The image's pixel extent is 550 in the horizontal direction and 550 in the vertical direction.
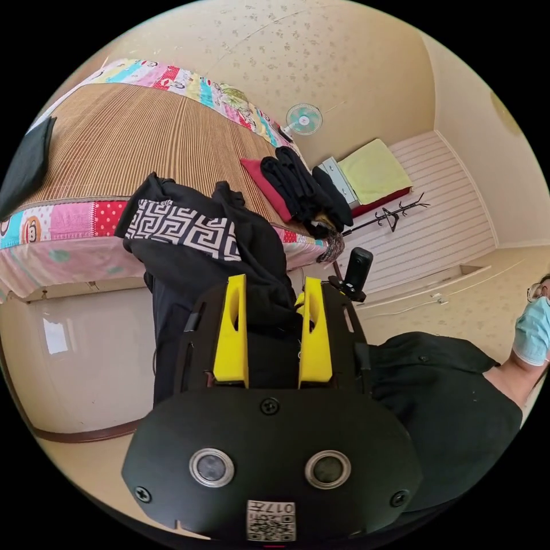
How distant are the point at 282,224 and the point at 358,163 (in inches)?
102.72

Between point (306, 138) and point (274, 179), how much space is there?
2036 millimetres

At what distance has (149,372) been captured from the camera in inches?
27.99

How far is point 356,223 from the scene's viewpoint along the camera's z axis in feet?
8.526

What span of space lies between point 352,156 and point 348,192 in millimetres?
790

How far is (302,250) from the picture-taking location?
1035 mm

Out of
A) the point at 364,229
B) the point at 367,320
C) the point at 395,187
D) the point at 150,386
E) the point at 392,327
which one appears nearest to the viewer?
the point at 150,386

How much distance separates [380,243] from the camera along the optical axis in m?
2.486

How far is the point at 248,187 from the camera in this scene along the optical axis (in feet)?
2.267

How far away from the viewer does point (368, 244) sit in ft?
8.565

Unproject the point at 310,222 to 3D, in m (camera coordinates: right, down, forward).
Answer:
(0.218, -0.387, 1.036)

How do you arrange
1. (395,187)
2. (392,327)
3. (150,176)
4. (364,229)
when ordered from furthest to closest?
(364,229) > (395,187) > (392,327) > (150,176)

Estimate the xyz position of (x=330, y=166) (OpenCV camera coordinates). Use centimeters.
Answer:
(94.4, -201.9, 237.1)

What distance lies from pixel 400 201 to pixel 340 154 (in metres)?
1.358

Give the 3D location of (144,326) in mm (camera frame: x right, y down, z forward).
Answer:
(-813, 280, 770)

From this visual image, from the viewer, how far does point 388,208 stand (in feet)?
7.376

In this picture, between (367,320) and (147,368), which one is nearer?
(147,368)

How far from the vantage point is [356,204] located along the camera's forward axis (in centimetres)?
235.6

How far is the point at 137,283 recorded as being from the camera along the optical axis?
70.1 cm

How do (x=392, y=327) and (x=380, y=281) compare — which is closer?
(x=392, y=327)

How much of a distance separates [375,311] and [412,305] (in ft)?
1.449

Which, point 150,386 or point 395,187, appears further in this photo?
point 395,187

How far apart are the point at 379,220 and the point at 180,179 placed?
2860 millimetres
